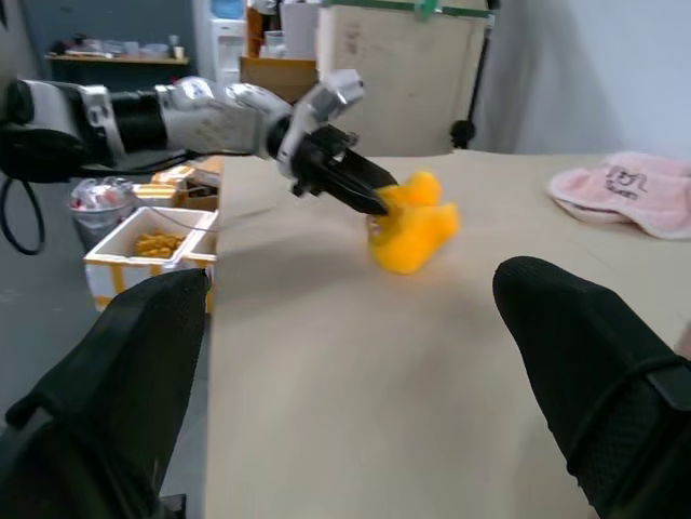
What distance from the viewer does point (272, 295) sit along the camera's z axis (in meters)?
0.348

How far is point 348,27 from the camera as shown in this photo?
1172 mm

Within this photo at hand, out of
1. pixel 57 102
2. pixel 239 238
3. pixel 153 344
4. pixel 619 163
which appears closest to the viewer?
pixel 153 344

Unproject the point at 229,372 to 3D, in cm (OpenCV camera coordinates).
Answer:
(-6.8, 7.5, 27.0)

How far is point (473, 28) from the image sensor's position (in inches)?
47.75

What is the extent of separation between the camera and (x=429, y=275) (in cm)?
38.6

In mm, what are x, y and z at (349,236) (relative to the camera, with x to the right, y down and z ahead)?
(13, -19, 447)

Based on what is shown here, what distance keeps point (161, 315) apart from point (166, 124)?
337 mm

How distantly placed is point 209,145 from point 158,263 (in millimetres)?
1017

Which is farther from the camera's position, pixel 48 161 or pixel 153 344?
pixel 48 161

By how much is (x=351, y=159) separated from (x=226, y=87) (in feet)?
0.424

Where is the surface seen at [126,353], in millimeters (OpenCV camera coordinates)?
(-32, 15, 64)

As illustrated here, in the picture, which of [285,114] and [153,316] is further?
[285,114]

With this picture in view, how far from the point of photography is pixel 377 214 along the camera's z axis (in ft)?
1.245

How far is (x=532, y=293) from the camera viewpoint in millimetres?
85

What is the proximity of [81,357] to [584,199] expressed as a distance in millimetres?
608

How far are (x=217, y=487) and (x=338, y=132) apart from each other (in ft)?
0.954

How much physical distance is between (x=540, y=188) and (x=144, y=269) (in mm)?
1121

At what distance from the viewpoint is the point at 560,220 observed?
0.538m

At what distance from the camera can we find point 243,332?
12.12 inches

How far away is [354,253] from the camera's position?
1.356ft

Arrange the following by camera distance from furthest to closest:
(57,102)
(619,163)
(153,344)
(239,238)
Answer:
(619,163)
(239,238)
(57,102)
(153,344)

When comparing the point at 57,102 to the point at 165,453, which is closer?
the point at 165,453
